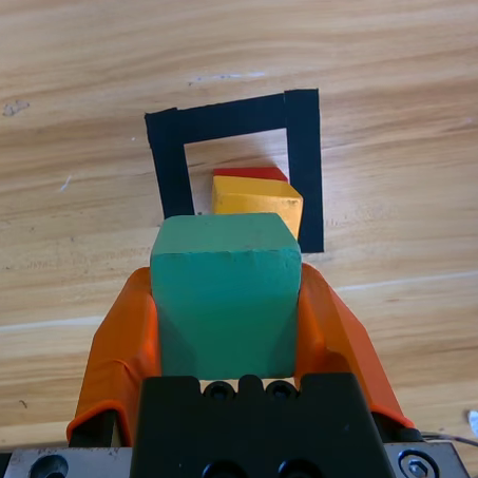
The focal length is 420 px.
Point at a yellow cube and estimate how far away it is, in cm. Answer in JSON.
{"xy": [237, 195], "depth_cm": 18.2}
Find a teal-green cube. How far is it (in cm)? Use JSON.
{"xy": [224, 269], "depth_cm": 11.7}
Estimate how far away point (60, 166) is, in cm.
25.9
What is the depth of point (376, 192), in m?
0.260
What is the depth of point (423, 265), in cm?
27.7
